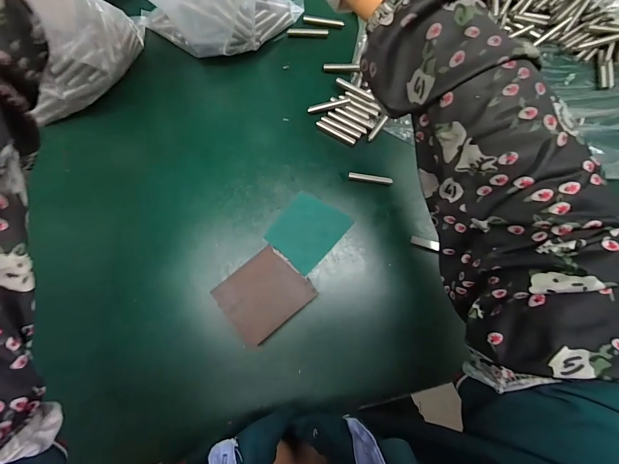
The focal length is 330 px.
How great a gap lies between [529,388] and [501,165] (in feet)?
0.385

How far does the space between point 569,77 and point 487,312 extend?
0.376m

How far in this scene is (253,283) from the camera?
0.328m

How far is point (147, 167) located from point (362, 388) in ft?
1.162

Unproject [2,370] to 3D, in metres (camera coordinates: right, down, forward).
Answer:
(-0.154, 0.069, 0.167)

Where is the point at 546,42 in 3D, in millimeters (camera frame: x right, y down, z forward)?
(289, -232, 408)

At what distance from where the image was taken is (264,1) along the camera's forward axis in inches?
14.45

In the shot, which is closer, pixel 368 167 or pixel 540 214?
pixel 540 214

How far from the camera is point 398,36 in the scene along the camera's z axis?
0.184m

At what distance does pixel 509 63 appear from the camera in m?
0.181

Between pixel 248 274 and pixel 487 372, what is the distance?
21.6cm

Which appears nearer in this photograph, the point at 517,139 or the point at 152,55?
the point at 517,139

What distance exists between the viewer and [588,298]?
0.557 feet

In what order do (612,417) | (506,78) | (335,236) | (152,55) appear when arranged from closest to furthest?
(612,417) < (506,78) < (335,236) < (152,55)

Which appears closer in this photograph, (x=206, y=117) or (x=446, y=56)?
(x=446, y=56)

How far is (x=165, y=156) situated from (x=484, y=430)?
1.365 ft

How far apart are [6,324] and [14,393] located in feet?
0.170

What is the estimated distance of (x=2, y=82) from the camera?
177 millimetres

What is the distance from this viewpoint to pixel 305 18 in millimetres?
401

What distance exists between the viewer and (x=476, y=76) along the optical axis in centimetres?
18.1

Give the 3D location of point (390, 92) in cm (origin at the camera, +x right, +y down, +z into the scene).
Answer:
(4.9, -8.4, 20.2)

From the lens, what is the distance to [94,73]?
0.330m

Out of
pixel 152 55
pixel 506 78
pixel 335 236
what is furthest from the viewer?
pixel 152 55
